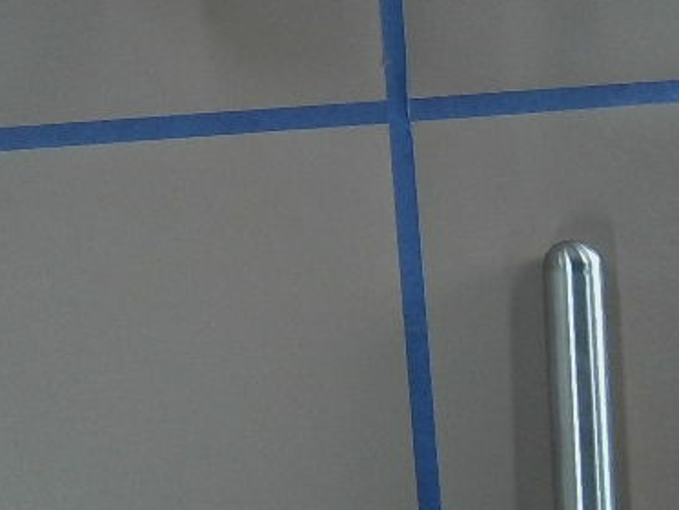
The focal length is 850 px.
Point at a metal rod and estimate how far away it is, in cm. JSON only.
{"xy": [579, 361], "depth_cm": 35.7}
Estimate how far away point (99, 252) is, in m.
0.351
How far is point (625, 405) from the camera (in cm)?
36.1
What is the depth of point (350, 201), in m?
0.357
